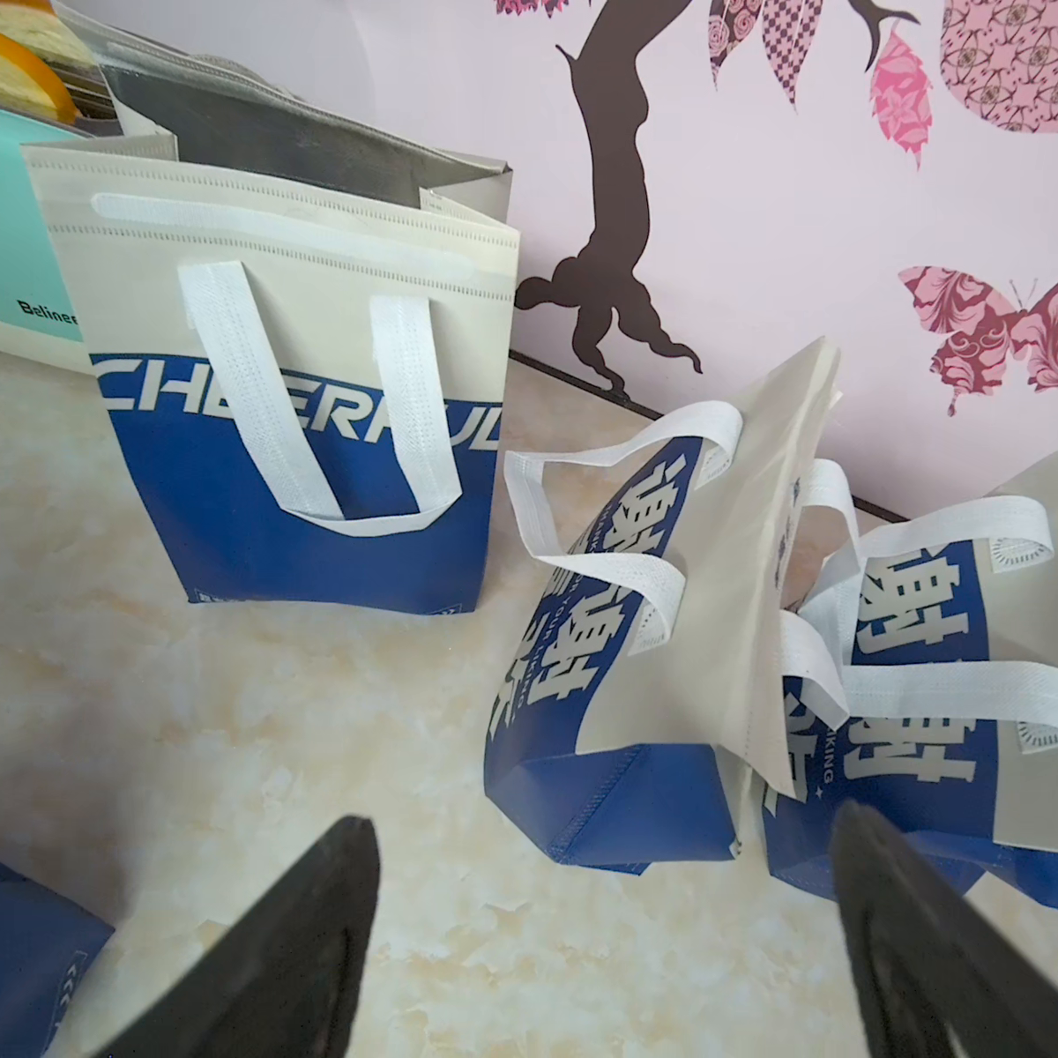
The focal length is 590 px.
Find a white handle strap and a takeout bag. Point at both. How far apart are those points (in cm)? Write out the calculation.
White handle strap: at (216, 284), depth ≈ 26.5 cm
Takeout bag: at (299, 317), depth ≈ 28.3 cm
Difference in the image plane ≈ 2.9 cm
Depth difference = 28.3 - 26.5 = 1.8 cm
Distance = √(difference in the image plane² + depth difference²) = √(2.9² + 1.8²) = 3.4 cm
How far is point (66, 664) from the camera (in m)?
0.38
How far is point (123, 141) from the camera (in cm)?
24.4
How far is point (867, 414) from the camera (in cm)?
58.0
